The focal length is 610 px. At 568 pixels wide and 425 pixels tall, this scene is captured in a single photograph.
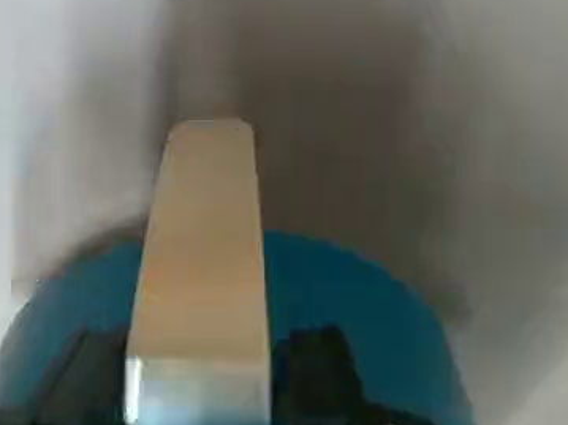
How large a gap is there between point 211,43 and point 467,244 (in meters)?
0.151

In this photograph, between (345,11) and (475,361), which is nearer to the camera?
(345,11)

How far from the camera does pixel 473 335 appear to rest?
32.7 cm

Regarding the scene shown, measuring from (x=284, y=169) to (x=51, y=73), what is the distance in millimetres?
101

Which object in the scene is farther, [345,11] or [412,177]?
[412,177]

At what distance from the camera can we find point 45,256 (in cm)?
27.6

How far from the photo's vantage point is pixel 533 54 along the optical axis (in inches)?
9.29

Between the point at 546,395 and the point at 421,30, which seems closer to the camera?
the point at 421,30

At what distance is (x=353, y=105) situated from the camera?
0.243 m

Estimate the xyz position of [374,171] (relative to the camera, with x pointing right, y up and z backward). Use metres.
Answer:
(0.038, 0.018, -0.262)

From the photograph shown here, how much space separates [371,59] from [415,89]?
23 mm

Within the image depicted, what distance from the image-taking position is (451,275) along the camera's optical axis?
30.1cm

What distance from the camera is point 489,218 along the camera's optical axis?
0.282 metres

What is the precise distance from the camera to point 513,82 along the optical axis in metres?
0.242

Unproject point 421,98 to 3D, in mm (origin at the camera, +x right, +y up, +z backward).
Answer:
(54, 45, -243)

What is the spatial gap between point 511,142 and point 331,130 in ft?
0.250

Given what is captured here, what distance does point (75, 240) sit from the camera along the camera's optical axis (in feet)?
0.894
